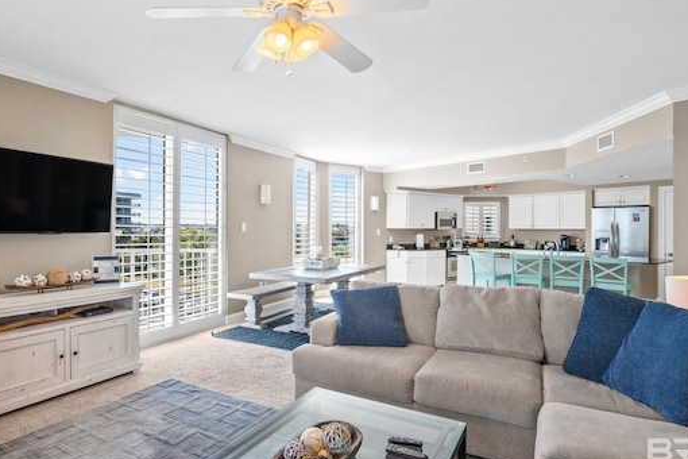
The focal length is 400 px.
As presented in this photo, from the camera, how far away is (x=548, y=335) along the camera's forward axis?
8.27 feet

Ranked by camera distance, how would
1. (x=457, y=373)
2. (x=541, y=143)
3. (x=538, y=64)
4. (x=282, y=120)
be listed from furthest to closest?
(x=541, y=143)
(x=282, y=120)
(x=538, y=64)
(x=457, y=373)

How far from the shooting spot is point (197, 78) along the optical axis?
10.6 ft

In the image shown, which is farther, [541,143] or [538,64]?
[541,143]

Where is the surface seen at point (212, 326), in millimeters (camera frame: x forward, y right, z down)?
(4900, -1650, 1202)

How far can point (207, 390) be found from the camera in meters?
3.04

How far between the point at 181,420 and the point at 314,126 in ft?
11.2

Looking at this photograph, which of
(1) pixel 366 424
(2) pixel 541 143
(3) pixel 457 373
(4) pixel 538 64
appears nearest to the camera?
(1) pixel 366 424

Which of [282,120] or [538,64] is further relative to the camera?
[282,120]

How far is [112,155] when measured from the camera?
3.77 metres

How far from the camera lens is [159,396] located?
9.61ft

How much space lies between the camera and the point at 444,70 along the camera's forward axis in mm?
3133

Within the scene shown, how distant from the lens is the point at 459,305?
2.78 meters

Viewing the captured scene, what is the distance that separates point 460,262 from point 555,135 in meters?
2.45

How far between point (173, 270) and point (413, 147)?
12.6ft

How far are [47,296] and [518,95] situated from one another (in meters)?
4.27

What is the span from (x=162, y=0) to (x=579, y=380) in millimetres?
3076

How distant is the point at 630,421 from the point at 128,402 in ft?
9.81

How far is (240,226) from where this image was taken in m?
5.31

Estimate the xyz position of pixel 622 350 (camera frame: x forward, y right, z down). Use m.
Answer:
(2.07, 1.41, 0.61)

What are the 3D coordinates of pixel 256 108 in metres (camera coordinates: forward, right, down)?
(4.05, -0.91, -1.25)

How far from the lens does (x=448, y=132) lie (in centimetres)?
518

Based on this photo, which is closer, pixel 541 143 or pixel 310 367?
pixel 310 367
